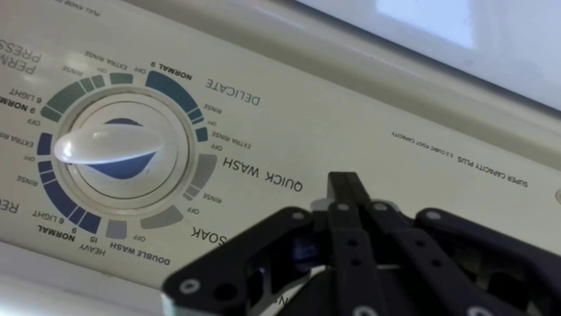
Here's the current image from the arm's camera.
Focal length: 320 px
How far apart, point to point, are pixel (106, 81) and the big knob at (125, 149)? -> 2.1 in
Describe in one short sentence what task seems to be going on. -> A robot gripper seems to be positioned to operate the control dial of a washing machine.
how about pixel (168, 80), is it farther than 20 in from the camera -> No
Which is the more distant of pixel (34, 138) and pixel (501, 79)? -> Pixel (501, 79)
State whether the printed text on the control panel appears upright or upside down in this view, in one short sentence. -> The printed text appears upside down.
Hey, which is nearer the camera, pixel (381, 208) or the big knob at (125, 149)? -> Pixel (381, 208)
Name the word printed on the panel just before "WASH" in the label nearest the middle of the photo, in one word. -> Quick
